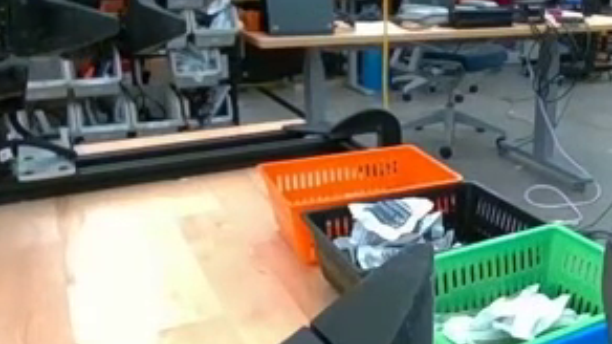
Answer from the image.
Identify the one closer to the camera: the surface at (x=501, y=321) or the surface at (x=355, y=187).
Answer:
surface at (x=501, y=321)
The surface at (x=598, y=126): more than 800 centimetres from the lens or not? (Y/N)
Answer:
N
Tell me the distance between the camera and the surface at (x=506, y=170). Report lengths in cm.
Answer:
285.4
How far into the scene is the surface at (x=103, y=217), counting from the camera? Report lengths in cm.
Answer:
68.3
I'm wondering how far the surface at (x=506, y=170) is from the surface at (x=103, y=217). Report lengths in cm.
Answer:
241.0
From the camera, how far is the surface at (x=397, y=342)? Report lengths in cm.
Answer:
7.2
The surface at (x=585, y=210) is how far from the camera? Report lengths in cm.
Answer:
239.3
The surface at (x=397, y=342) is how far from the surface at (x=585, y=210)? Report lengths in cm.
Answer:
254.2
